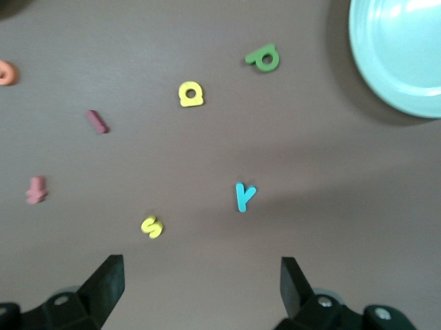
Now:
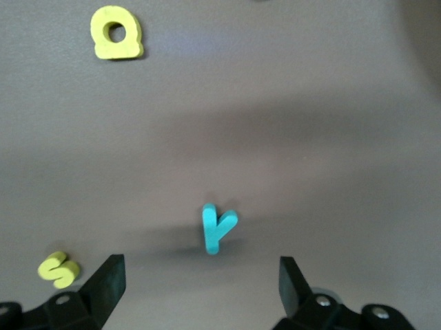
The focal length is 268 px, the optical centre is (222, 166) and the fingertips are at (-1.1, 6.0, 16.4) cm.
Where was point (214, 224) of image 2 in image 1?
[242, 193]
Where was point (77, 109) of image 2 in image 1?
[168, 132]
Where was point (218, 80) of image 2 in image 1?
[242, 114]
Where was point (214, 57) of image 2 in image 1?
[239, 102]
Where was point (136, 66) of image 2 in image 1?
[199, 109]
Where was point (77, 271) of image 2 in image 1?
[162, 227]
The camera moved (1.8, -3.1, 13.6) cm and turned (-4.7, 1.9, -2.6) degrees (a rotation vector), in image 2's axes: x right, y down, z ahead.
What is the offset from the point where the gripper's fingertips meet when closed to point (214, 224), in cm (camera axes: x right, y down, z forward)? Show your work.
In image 1: (242, 193)
Lens distortion: small
Corrected for the turn = (242, 193) rotated by (4.7, -1.9, 2.6) degrees = (232, 172)
Shift in y = 172 - 224 = -52 px
Pixels from centre = 172 - 166 = 6 px
Depth = (focal length * move down - pixels from centre * move ahead) / shift = (268 * (-3.1) - 6 * 13.6) / (-52) = (-830.8 - 81.6) / (-52) = -912.4 / (-52) = 17.5 cm
Right of the camera = (x - centre x) * depth / focal length = (214 - 222) * 17.5 / 268 = -0.5 cm
Down from the camera = (y - centre y) * depth / focal length = (224 - 166) * 17.5 / 268 = 3.8 cm
From the fingertips = (right, down, depth) - fingertips = (-0.5, 3.8, 17.5) - (-1.1, 6.0, 16.4) = (0.6, -2.2, 1.1) cm
Between the fingers? no
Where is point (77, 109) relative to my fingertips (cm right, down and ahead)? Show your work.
In image 1: (168, 132)
Lens distortion: small
Corrected for the turn = (168, 132) rotated by (4.7, -1.9, 2.6) degrees = (160, 106)
Shift in x = 160 - 77 = 83 px
Pixels from centre = 160 - 222 = -62 px
Depth = (focal length * move right - pixels from centre * move ahead) / shift = (268 * 1.8 - (-62) * 13.6) / 83 = (482.4 - (-843.2)) / 83 = 1325.6 / 83 = 16.0 cm
Right of the camera = (x - centre x) * depth / focal length = (77 - 222) * 16.0 / 268 = -8.7 cm
Down from the camera = (y - centre y) * depth / focal length = (109 - 166) * 16.0 / 268 = -3.4 cm
From the fingertips = (right, down, depth) - fingertips = (-8.7, -3.4, 16.0) - (-1.1, 6.0, 16.4) = (-7.6, -9.4, -0.4) cm
Between the fingers? no
